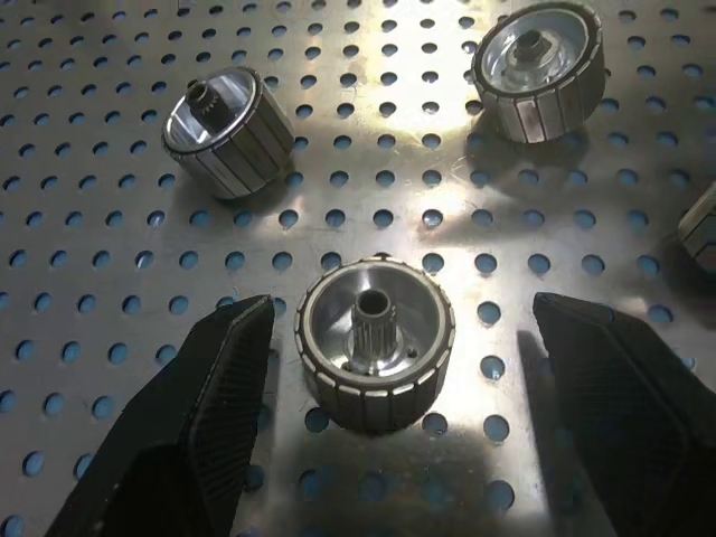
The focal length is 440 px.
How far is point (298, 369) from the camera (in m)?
0.115
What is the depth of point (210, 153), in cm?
11.9
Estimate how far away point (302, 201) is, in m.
0.138
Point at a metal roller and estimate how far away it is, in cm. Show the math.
Location: (538, 64)
Edge pixels: (474, 77), (603, 68)
Apparent size = √((603 − 474)² + (77 − 68)²) = 129 px
Real size ≈ 3.4 cm
Depth = focal length × real size ÷ apparent size = 440 × 3.4 ÷ 129 = 11.6 cm
